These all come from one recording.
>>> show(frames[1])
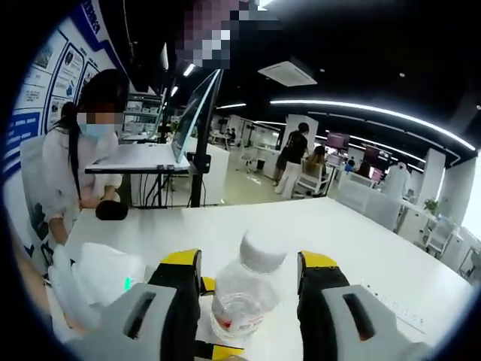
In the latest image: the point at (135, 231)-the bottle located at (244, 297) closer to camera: bottle located at (244, 297)
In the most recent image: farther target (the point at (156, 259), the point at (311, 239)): point at (311, 239)
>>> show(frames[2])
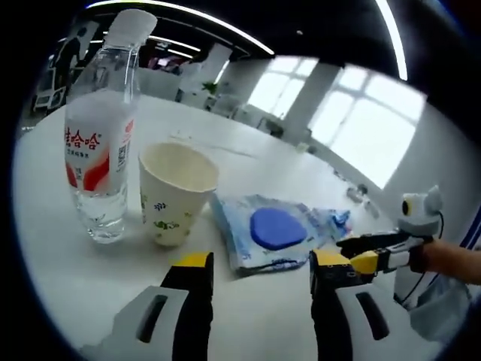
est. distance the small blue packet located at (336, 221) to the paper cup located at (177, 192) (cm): 33
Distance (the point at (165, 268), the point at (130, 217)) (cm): 7
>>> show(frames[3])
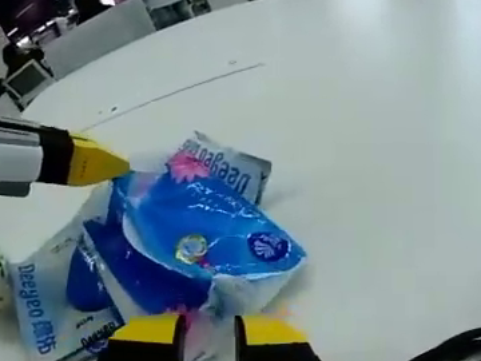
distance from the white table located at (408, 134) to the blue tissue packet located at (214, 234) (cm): 18
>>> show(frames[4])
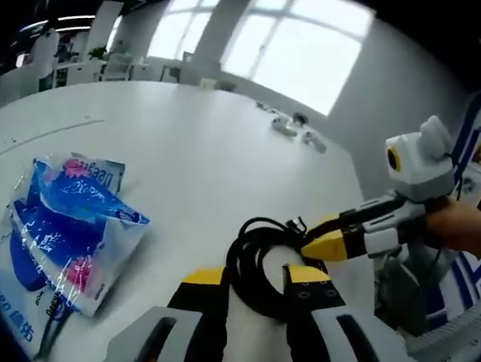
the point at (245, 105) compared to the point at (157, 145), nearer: point at (157, 145)
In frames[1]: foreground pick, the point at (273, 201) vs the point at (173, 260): point at (173, 260)
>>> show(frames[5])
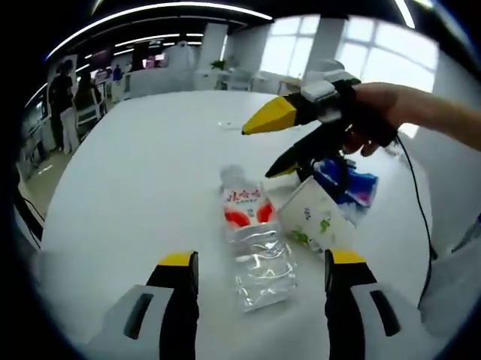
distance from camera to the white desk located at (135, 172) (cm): 21
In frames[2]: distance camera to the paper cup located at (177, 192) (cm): 9
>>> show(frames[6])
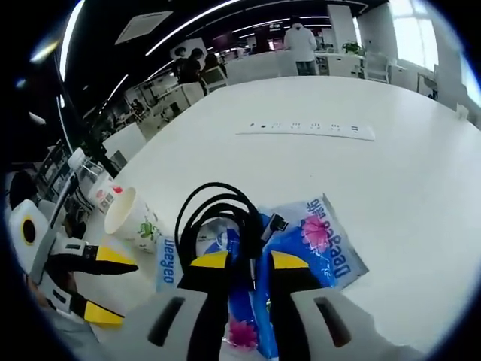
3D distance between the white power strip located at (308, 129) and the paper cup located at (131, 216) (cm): 32
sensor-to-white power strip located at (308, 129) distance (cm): 29
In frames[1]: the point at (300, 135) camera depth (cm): 272
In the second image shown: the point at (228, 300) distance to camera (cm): 12
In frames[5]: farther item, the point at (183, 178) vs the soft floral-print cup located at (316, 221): point at (183, 178)
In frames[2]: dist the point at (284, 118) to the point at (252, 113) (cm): 72
